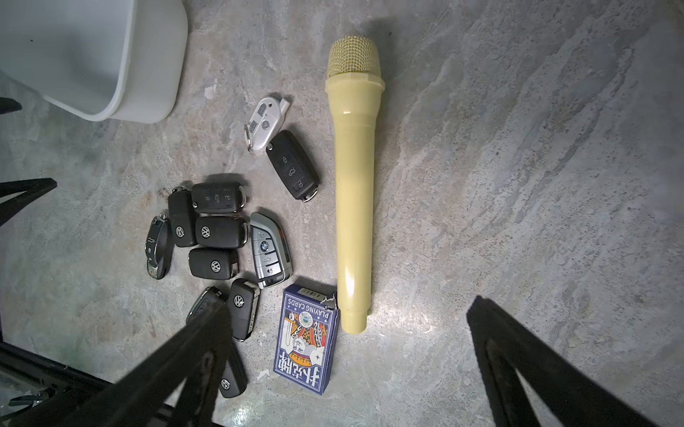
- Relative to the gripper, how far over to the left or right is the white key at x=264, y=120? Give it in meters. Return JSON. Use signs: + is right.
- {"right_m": -0.09}
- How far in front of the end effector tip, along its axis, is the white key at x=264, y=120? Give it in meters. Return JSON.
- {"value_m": 0.21}
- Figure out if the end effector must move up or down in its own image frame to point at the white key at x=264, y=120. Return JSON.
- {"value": "up"}
